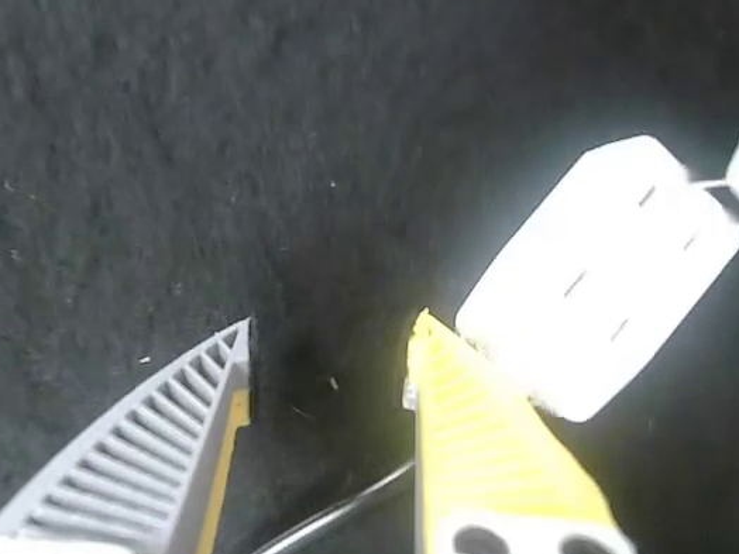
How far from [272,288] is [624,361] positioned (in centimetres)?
6.9

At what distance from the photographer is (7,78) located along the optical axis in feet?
0.41

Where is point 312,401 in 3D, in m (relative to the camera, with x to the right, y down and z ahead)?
(-0.012, 0.026, 0.135)

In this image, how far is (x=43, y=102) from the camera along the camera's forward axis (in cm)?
12.6

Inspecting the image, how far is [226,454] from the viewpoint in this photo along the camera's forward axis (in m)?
0.10

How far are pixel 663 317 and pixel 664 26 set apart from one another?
0.211 feet

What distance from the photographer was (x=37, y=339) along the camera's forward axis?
0.13 metres

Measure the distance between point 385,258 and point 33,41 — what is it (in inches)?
3.36

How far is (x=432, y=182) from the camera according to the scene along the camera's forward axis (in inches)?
5.36

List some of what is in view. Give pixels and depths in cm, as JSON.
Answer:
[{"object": "outlet block", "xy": [600, 275], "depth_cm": 12.5}]

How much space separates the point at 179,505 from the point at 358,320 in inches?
2.43

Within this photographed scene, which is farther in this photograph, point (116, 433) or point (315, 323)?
point (315, 323)

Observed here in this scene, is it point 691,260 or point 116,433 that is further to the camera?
point 691,260

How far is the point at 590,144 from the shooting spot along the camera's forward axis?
0.14 meters

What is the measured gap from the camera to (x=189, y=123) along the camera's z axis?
0.13 metres

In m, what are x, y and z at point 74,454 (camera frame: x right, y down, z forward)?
(-0.040, 0.024, 0.087)

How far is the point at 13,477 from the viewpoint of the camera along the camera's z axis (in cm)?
12.8

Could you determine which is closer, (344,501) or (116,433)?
(116,433)
